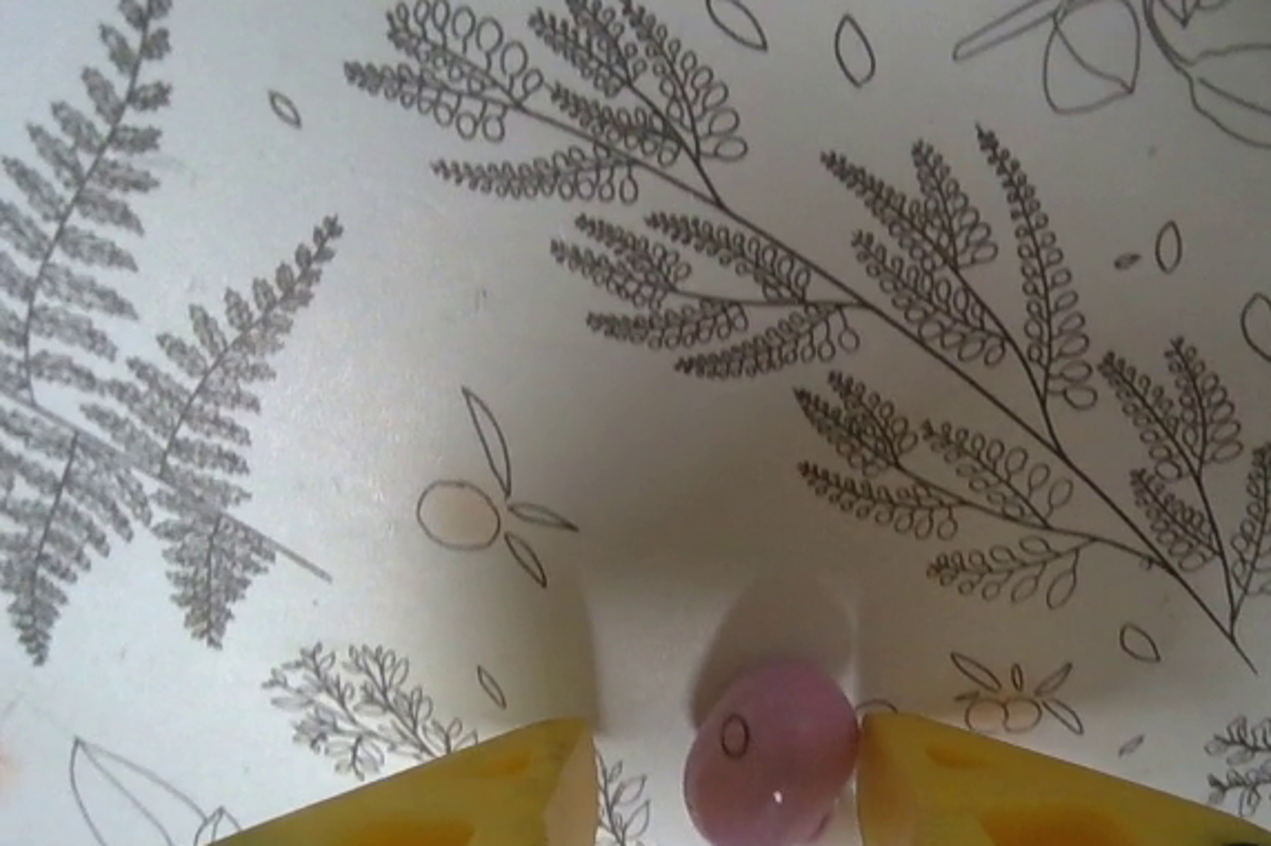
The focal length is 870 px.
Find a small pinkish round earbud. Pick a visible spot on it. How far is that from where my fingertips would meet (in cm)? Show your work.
Where the fingertips would meet: at (728, 755), depth ≈ 9.3 cm
Small pinkish round earbud: at (772, 753), depth ≈ 9.1 cm
Forward = object depth - fingertip depth = 9.1 - 9.3 = -0.2 cm
Right of the fingertips ≈ 0.5 cm
Down from the fingertips ≈ -0.1 cm
Straight-line distance = √(forward² + right² + down²) = √((-0.2)² + 0.5² + (-0.1)²) = 0.5 cm
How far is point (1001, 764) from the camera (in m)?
0.077
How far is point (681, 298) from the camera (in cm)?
8.1
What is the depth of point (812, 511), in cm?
9.0
